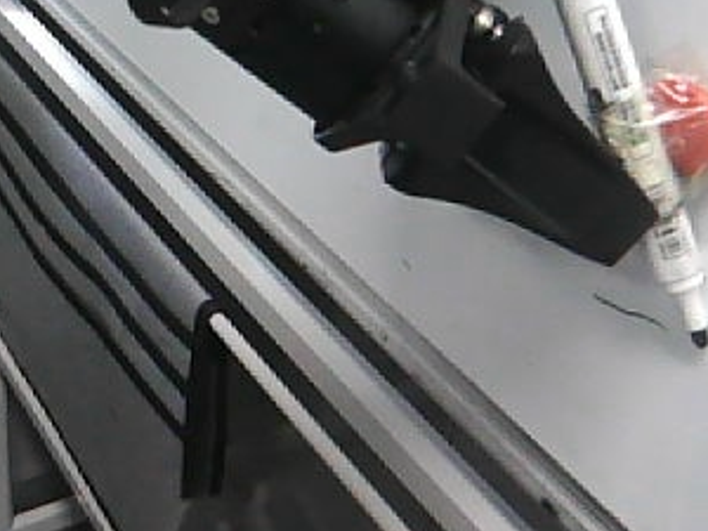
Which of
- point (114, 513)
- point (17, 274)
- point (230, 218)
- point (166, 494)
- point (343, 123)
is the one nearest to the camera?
point (343, 123)

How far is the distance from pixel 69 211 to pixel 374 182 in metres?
0.378

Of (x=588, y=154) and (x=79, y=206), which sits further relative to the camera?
(x=79, y=206)

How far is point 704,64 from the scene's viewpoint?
1.091ft

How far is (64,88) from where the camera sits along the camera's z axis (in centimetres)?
73.8

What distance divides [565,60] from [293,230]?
0.652 feet

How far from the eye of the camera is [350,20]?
29.4 cm

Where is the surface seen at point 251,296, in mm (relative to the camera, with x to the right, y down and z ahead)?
(-52, 16, 588)

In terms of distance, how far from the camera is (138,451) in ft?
2.615

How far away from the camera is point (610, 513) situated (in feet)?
1.345

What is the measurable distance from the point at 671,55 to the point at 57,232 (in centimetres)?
56.8

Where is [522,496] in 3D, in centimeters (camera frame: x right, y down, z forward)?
(6.3, 8.8, 44.6)

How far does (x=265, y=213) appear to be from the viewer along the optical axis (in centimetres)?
55.5

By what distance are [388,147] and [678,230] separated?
90mm

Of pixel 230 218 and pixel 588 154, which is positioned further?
pixel 230 218

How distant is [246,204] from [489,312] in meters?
0.173

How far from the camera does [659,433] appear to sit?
1.247 ft

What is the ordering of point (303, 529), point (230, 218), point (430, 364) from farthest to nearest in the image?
point (230, 218) → point (430, 364) → point (303, 529)

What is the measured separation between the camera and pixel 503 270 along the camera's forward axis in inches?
16.74

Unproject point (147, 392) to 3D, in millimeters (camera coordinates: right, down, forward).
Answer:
(-136, 84, 751)

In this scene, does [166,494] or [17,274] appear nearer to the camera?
[166,494]

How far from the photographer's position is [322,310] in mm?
547

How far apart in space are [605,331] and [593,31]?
10.5 cm
